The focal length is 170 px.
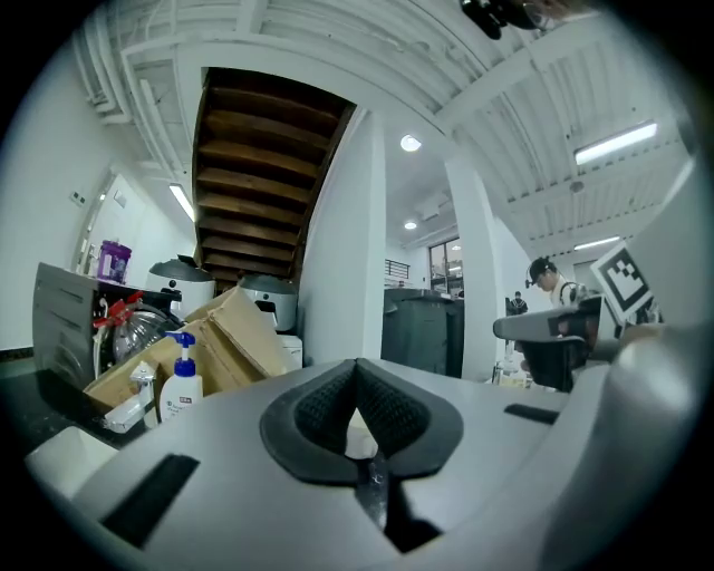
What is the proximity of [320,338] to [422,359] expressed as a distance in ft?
2.30

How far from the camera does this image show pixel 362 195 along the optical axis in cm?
88.5

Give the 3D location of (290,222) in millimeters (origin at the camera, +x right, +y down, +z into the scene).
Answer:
(-698, -632, 1686)

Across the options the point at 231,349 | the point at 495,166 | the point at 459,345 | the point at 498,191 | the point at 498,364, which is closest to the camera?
the point at 231,349

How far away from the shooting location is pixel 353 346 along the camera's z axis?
72.6 centimetres

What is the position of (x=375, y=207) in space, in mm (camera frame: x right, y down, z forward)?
(98, -364, 792)

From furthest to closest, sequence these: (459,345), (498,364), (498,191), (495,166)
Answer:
1. (498,191)
2. (495,166)
3. (459,345)
4. (498,364)

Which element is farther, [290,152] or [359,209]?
[290,152]

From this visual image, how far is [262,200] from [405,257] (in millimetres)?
5888

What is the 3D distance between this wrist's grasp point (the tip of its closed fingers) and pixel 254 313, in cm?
58.3

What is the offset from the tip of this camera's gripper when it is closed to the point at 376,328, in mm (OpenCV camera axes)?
(80, 147, 584)

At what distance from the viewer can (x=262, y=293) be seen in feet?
3.83

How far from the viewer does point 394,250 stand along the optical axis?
6.46 metres

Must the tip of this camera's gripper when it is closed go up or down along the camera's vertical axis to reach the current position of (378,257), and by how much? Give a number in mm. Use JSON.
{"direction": "up", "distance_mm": 164}

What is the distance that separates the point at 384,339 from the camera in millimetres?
884

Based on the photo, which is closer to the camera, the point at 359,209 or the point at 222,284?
the point at 359,209

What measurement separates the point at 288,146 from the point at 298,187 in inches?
16.07

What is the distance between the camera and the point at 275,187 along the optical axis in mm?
1409

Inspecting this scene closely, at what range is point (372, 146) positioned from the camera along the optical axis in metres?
0.87

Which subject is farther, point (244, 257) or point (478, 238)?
point (244, 257)

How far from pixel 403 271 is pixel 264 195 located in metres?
5.76

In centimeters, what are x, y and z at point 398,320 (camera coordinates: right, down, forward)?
(23.2, 21.3, 87.8)

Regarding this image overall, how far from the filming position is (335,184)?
150.3 cm

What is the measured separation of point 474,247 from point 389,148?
409.7 centimetres

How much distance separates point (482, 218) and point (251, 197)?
2.08 meters

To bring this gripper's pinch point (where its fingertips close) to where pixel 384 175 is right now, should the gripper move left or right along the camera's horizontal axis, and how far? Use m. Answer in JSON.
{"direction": "right", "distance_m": 0.156}

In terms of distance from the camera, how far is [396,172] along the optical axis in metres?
4.37
